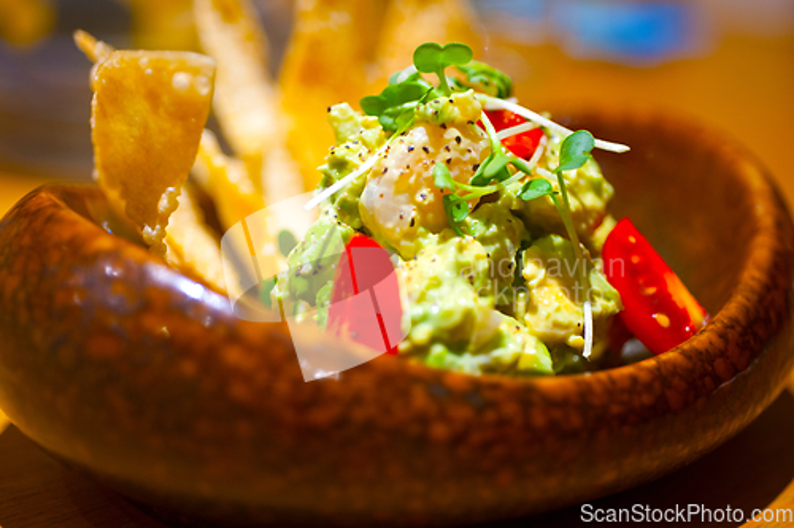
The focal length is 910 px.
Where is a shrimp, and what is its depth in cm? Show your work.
Position in the image: (415, 186)
Edge pixels: (375, 237), (466, 124)
Apparent size = √((466 − 375)² + (237 − 124)²) = 145 px
Physical size ≈ 3.5 cm
Depth = focal length × physical size ÷ apparent size = 910 × 3.5 ÷ 145 = 22.0 cm
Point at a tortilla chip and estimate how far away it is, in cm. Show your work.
Position in the image: (146, 130)
Edge pixels: (151, 51), (151, 249)
Apparent size = 249 − 51 = 198 px
Physical size ≈ 5.0 cm
Depth = focal length × physical size ÷ apparent size = 910 × 5.0 ÷ 198 = 23.0 cm
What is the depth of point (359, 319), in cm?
20.0
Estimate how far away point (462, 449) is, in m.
0.175
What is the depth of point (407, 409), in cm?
17.3
